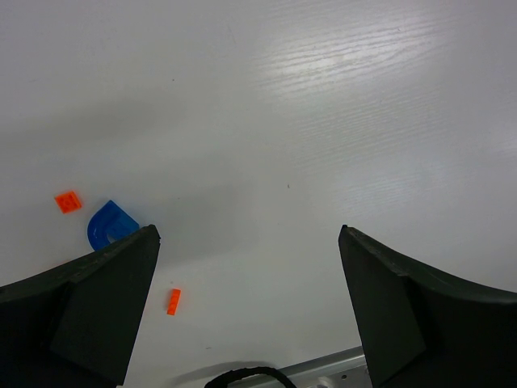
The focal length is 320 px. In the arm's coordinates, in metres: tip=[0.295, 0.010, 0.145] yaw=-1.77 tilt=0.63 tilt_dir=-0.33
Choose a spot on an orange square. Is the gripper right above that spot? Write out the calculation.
Orange square: at (69, 202)
Going straight down, the gripper lands at: (238, 177)
Error right in the image: about -0.148 m
Error up in the image: about -0.017 m
Image right, in the arm's axes = (cos(yaw), sin(yaw)) = (cos(-1.77), sin(-1.77)) = (-0.198, -0.980)
Image up, in the arm's axes = (-sin(yaw), cos(yaw)) = (0.980, -0.198)
Move = error right * image right + error up * image up = -0.148 * (-0.198, -0.980) + (-0.017) * (0.980, -0.198) = (0.013, 0.148) m
New position = tip + move = (0.295, 0.010) + (0.013, 0.148) = (0.308, 0.158) m
Length of the move = sqrt(0.013^2 + 0.148^2) = 0.149 m
Lined up (within 0.02 m)? 0.149 >= 0.02, so no
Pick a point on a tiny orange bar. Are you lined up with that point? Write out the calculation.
Tiny orange bar: at (174, 295)
Going straight down, the gripper lands at: (238, 177)
Error right in the image: about -0.065 m
Error up in the image: about -0.115 m
Image right, in the arm's axes = (cos(yaw), sin(yaw)) = (cos(-1.77), sin(-1.77)) = (-0.198, -0.980)
Image up, in the arm's axes = (-sin(yaw), cos(yaw)) = (0.980, -0.198)
Move = error right * image right + error up * image up = -0.065 * (-0.198, -0.980) + (-0.115) * (0.980, -0.198) = (-0.100, 0.086) m
New position = tip + move = (0.295, 0.010) + (-0.100, 0.086) = (0.195, 0.096) m
Length of the move = sqrt((-0.100)^2 + 0.086^2) = 0.132 m
Lined up (within 0.02 m)? 0.132 >= 0.02, so no
